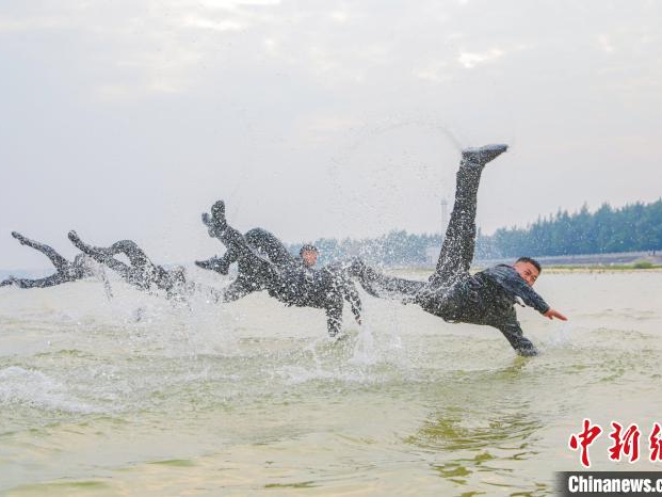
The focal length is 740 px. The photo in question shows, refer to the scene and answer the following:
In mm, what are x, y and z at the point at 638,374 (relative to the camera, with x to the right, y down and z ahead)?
(3474, 1430, 8349)

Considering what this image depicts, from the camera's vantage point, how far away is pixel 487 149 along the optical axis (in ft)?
30.1

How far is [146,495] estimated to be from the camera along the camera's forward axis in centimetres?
446

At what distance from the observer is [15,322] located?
19303 mm

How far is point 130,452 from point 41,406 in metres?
1.81

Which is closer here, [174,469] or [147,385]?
[174,469]

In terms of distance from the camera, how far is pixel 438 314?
966 cm

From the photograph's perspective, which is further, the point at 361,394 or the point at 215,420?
the point at 361,394

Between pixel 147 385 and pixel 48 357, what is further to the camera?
pixel 48 357

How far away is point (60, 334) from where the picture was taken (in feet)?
51.5

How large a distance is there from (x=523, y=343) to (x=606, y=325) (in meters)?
6.29

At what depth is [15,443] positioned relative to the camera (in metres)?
5.60

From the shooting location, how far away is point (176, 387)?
315 inches

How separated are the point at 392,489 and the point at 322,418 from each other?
81.9 inches

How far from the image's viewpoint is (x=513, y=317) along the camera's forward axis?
998 centimetres

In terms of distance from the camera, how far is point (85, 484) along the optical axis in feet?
15.2

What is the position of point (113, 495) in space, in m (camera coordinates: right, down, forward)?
(-1.32, 1.50, 4.47)

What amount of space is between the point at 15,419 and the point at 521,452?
4201mm

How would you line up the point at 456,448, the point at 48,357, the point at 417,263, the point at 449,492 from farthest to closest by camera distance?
the point at 417,263
the point at 48,357
the point at 456,448
the point at 449,492

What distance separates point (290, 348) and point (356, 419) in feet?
20.0

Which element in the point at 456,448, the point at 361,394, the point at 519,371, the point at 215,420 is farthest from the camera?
the point at 519,371

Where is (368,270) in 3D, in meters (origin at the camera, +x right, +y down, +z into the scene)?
(0.51, 0.30, 10.18)

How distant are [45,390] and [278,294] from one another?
16.4ft
